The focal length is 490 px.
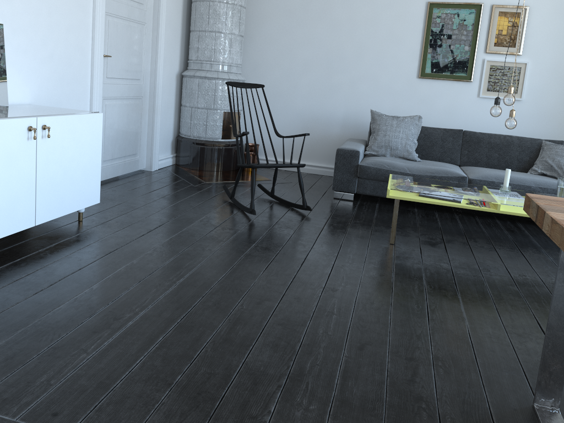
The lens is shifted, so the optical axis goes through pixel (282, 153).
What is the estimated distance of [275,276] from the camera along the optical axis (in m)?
2.61

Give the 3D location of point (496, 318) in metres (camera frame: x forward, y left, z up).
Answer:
(2.35, -1.04, -0.80)

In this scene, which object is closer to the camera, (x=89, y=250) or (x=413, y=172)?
(x=89, y=250)

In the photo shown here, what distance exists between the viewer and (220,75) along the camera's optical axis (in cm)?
523

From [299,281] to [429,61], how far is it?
3.54m

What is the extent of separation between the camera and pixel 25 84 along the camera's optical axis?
3.26 m

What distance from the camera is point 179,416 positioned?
1.48m

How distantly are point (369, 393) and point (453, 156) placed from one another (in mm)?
3651

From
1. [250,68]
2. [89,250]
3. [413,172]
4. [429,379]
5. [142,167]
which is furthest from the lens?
[250,68]

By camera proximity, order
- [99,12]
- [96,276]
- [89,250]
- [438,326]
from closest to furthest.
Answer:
[438,326], [96,276], [89,250], [99,12]

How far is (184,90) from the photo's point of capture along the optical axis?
17.7 ft

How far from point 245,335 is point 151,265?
2.78 ft

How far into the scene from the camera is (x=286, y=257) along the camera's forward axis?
291cm

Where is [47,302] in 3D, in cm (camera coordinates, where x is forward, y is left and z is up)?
(211, 102, -65)

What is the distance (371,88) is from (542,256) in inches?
105

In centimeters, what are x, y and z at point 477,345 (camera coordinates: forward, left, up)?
(208, -84, -82)

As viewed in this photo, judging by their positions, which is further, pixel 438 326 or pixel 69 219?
pixel 69 219

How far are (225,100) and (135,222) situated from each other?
2.28 meters

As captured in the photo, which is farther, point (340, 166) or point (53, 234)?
point (340, 166)

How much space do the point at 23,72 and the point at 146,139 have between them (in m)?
1.87

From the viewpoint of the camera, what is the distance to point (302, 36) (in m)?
5.60

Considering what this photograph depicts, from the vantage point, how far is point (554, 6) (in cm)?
494

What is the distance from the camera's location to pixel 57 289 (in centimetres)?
224
